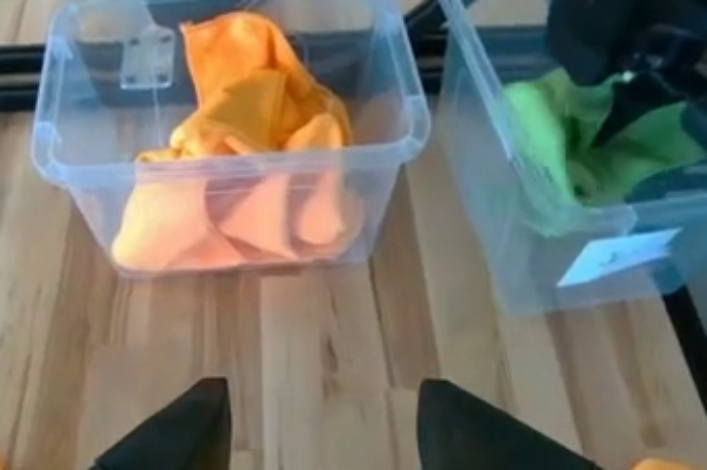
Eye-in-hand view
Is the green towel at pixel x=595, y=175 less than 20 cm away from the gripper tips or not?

nope

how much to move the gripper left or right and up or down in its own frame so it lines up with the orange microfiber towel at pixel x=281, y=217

left 0.4 cm, down 5.7 cm

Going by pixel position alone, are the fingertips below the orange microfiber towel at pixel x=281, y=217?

yep

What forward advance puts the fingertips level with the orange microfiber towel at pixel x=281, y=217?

38.4 cm

